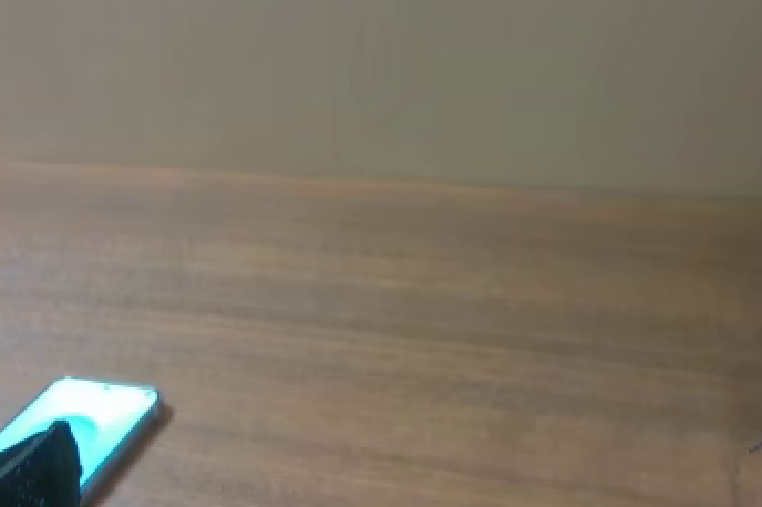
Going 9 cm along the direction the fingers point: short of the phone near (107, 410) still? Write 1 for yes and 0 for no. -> 1
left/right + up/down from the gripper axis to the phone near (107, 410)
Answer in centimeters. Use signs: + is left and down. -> [17, 18]
